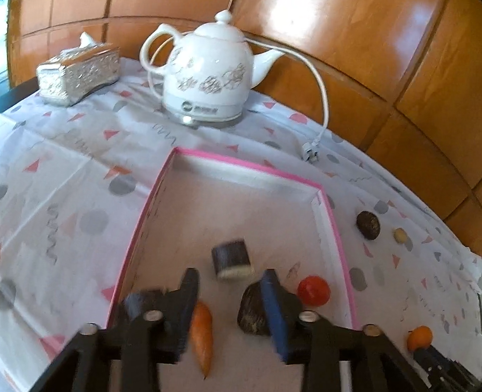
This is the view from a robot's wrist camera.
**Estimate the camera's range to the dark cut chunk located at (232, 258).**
6.1 inches.

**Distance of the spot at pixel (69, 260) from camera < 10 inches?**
Yes.

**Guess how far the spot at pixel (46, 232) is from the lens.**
5.6 inches.

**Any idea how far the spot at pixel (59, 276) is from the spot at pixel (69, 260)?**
0.6 inches.

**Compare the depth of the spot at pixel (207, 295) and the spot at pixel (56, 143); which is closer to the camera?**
The spot at pixel (207, 295).

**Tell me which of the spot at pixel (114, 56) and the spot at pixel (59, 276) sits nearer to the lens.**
The spot at pixel (59, 276).

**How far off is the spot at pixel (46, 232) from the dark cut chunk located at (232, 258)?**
7.0 inches.

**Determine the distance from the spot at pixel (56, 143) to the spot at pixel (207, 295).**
11.4 inches.

